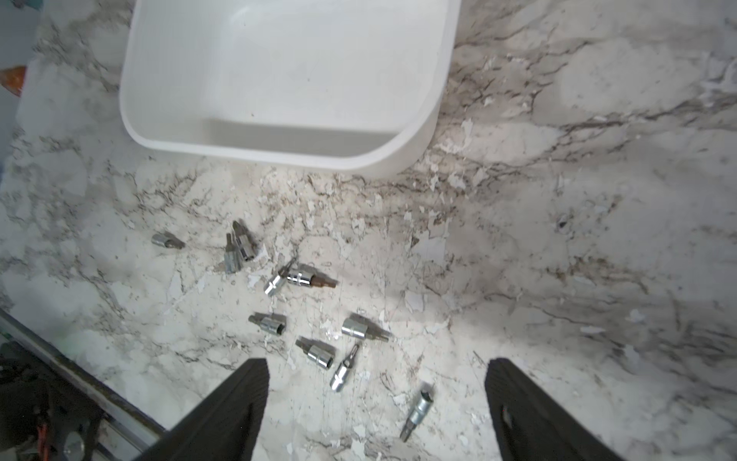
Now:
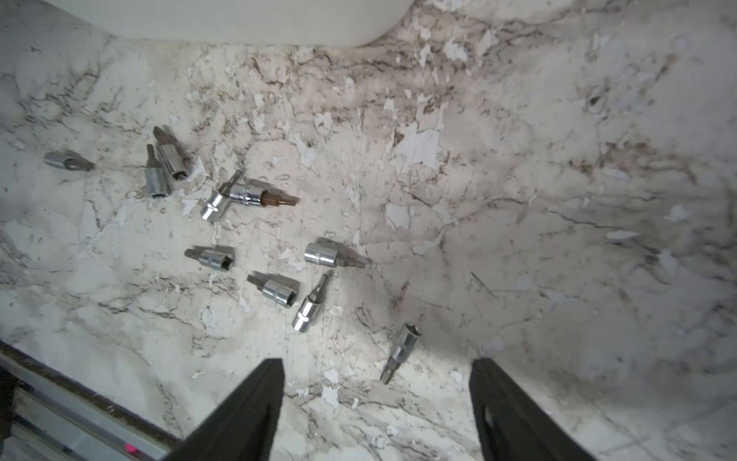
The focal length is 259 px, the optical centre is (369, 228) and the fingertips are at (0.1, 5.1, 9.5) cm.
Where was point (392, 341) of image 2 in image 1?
[410, 404]
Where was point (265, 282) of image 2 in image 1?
[309, 347]
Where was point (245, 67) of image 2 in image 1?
[302, 181]
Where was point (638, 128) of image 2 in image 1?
[598, 247]
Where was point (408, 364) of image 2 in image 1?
[423, 426]
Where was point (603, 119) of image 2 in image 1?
[570, 238]
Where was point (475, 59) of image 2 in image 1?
[471, 188]
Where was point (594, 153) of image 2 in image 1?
[565, 263]
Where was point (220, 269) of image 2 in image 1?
[275, 333]
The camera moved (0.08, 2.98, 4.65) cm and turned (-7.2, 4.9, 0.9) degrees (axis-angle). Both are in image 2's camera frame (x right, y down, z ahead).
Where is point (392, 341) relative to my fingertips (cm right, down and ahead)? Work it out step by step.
In image 1: (410, 404)
Lens distortion: small, but non-square pixels can throw off triangulation
Estimated depth ≈ 14.3 cm
Right of the camera ≈ 1.3 cm
Down from the camera ≈ 5.8 cm
From the fingertips = (right, down, depth) − fingertips = (1.3, 5.8, 14.3) − (0.1, 5.1, 9.5) = (1.2, 0.7, 4.8) cm
Between the fingers? no
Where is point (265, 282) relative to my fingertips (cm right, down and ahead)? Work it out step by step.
In image 1: (309, 347)
Lens distortion: small, but non-square pixels can throw off triangulation
Estimated depth ≈ 15.3 cm
Right of the camera ≈ -6.2 cm
Down from the camera ≈ 3.0 cm
From the fingertips = (right, down, depth) − fingertips = (-6.2, 3.0, 15.3) − (0.1, 5.1, 9.5) = (-6.3, -2.1, 5.8) cm
Between the fingers? no
